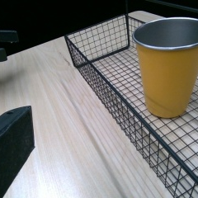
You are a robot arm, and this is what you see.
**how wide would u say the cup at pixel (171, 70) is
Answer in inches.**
2.9 in

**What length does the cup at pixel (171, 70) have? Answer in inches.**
4.8 in

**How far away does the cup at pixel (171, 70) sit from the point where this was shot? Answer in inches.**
7.5 in

